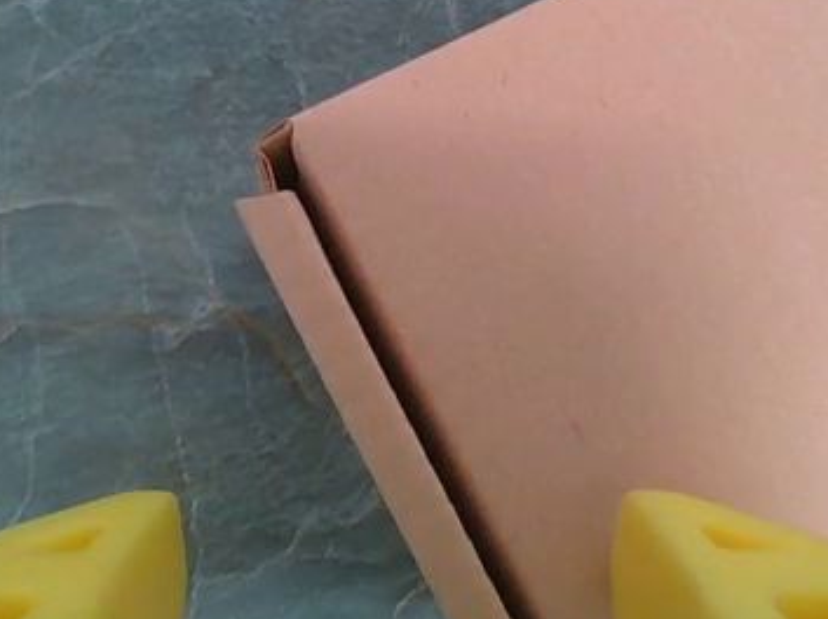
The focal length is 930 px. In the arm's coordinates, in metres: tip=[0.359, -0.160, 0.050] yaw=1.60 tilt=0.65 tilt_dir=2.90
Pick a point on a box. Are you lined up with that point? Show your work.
Box: at (763, 226)
Spot straight below the gripper: (391, 530)
Offset right in the image ≈ 0.041 m
Offset up in the image ≈ 0.032 m
Image right, in the arm's axes = (cos(yaw), sin(yaw)) = (cos(1.60), sin(1.60)) = (-0.029, 1.000)
Image up, in the arm's axes = (-sin(yaw), cos(yaw)) = (-1.000, -0.029)
Move = offset right × image right + offset up × image up = 0.041 × (-0.029, 1.000) + 0.032 × (-1.000, -0.029) = (-0.033, 0.040) m
New position = tip + move = (0.359, -0.160) + (-0.033, 0.040) = (0.326, -0.120) m
Distance to move = √((-0.033)² + 0.040²) = 0.052 m
Lined up (within 0.02 m)? 0.052 ≥ 0.02, so no
